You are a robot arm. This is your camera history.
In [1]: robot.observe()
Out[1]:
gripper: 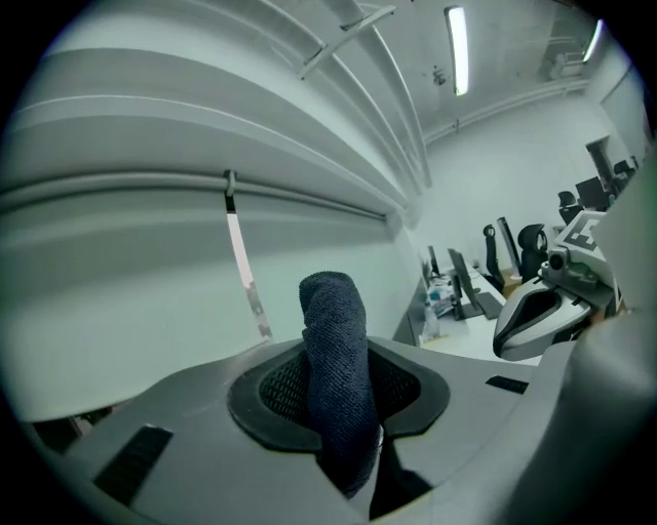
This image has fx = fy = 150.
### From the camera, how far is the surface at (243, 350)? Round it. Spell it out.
Forty centimetres.

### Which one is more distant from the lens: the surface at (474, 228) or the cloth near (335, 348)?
The surface at (474, 228).

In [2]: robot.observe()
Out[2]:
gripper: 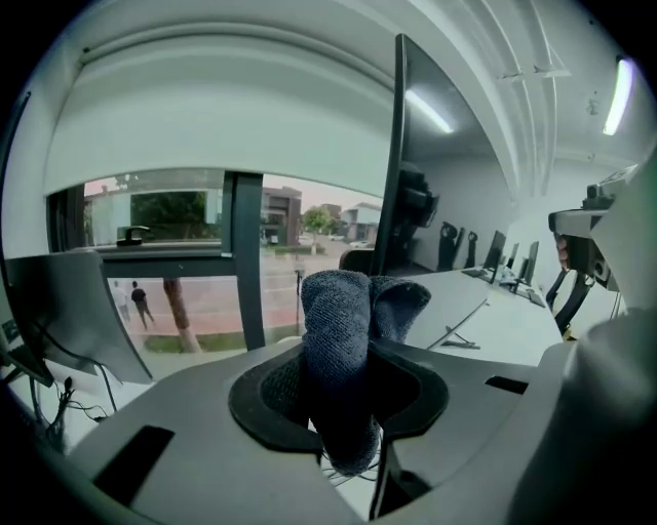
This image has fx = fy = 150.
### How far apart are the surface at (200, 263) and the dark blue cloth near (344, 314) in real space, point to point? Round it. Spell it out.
Fifty-three centimetres.

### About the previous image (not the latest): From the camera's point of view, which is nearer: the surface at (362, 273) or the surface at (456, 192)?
The surface at (362, 273).

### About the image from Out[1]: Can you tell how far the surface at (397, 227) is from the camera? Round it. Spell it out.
One hundred eighty-six centimetres.

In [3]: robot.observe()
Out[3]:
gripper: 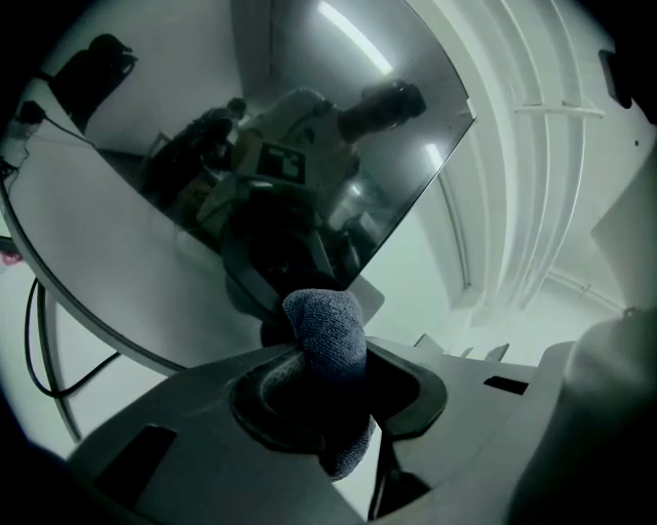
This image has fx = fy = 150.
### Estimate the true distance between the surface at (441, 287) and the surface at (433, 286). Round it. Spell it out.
Seventeen centimetres.

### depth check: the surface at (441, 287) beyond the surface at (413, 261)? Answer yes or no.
Yes.

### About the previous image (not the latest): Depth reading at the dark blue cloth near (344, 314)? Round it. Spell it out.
Eight centimetres.

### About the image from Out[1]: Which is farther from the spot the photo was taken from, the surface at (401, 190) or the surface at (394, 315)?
The surface at (401, 190).

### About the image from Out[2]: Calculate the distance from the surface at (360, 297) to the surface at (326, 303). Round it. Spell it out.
Two centimetres.

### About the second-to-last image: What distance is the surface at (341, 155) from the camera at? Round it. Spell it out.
Forty-eight centimetres.

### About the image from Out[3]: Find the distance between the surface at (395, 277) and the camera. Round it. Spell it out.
Seventy-nine centimetres.

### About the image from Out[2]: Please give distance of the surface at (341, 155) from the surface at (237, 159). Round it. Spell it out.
Thirty-three centimetres.

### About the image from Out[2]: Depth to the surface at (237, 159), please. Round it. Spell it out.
Thirty-five centimetres.

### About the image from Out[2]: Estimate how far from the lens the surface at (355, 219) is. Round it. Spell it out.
Sixty-one centimetres.

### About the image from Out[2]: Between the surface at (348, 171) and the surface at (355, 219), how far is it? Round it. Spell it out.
Nineteen centimetres.

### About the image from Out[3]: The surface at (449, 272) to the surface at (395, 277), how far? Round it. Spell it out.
Seventy-two centimetres.

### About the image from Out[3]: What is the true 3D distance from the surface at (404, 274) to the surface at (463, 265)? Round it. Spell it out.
Ninety-three centimetres.

